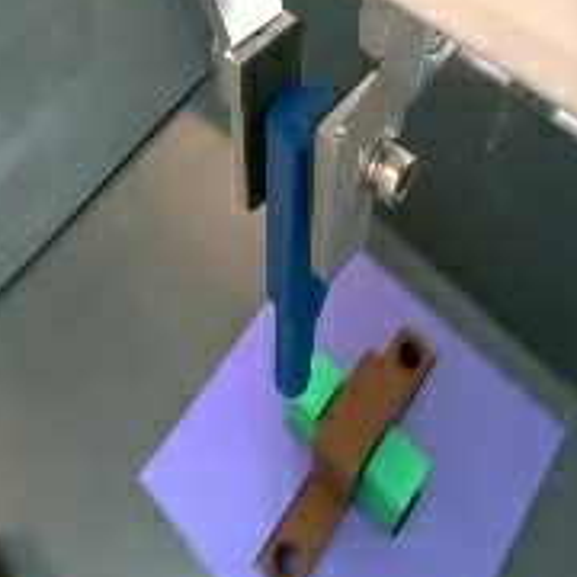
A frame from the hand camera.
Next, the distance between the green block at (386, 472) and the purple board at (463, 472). ~3.3 inches
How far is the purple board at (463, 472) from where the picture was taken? ~14.5 inches
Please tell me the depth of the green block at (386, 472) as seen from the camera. ~12.5 inches
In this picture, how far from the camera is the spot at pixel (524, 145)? ~15.4 inches
